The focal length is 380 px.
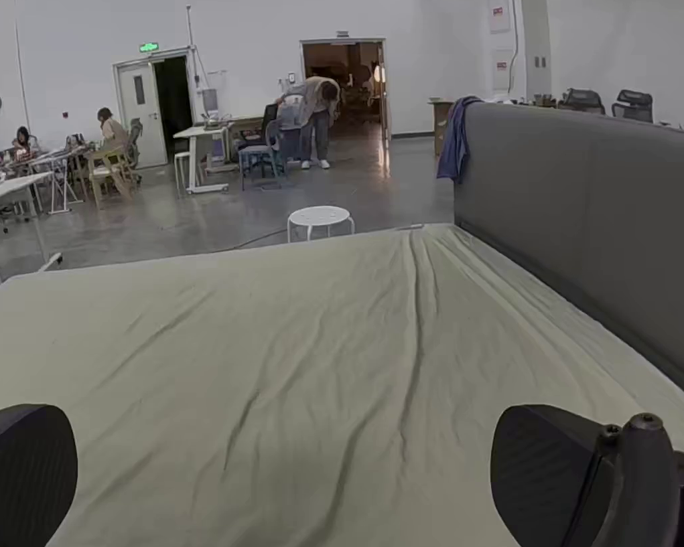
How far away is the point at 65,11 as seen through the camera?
4448 mm

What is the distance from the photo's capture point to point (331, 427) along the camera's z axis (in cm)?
68.1

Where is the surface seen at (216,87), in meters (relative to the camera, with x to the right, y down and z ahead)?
(-2.215, -3.348, 6.015)

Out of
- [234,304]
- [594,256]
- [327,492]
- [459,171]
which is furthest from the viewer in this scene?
[459,171]

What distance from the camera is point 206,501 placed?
0.525 m

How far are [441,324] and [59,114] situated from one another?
753.8 cm

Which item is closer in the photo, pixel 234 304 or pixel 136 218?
pixel 234 304

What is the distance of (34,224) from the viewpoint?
7.220ft

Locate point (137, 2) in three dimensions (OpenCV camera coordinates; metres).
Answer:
(-3.503, -4.785, 4.860)

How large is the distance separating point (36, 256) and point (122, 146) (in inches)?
85.95

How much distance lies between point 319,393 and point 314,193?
3502 mm

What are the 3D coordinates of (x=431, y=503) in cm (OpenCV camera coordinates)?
(15.0, 36.1, 52.7)

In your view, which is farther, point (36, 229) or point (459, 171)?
point (36, 229)

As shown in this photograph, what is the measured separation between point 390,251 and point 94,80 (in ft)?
22.536

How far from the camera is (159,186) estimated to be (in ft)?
16.090

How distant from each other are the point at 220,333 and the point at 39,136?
24.186 ft

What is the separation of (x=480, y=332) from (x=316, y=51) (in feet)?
23.263

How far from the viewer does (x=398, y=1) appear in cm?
620.8

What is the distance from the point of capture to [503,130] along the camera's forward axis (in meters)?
1.151

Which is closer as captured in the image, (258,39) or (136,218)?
(136,218)

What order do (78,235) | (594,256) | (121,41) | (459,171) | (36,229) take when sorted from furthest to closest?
(121,41) → (78,235) → (36,229) → (459,171) → (594,256)

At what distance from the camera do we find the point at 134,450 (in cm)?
59.6

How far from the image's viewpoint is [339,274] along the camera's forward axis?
4.050 feet
